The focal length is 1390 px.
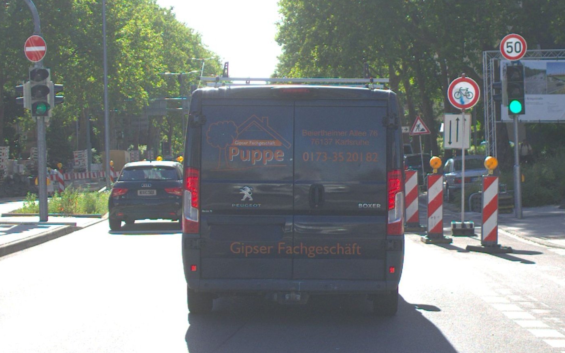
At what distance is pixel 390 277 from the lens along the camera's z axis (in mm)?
12109

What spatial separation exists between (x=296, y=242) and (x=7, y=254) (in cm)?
1011

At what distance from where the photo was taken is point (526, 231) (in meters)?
26.5

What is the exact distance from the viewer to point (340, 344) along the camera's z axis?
11.5 m

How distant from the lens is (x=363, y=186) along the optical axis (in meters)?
12.1

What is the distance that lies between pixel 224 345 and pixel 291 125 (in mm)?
2038

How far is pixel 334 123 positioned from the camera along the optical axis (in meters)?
12.1

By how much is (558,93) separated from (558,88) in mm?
134

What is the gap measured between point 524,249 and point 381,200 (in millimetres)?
10746

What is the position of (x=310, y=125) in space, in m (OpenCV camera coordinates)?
(0.24, -0.44, 12.10)

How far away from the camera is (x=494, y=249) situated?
2180 centimetres

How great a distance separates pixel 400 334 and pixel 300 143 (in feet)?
6.32

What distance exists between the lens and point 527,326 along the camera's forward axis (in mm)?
12821

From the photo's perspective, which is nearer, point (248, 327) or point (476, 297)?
point (248, 327)

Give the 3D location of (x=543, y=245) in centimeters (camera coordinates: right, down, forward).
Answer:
(441, 115, 2337)

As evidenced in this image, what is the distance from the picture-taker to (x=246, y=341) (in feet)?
38.5

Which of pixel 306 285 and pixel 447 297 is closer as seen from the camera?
pixel 306 285

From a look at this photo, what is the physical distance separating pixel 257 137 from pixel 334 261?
4.21 feet

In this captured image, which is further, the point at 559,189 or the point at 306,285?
the point at 559,189

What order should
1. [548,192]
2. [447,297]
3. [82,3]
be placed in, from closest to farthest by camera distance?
[447,297], [548,192], [82,3]

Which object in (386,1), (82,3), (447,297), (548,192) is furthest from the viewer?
(82,3)

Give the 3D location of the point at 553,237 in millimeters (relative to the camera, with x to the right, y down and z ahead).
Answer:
(4939, 1094, 25211)

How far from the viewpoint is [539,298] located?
598 inches
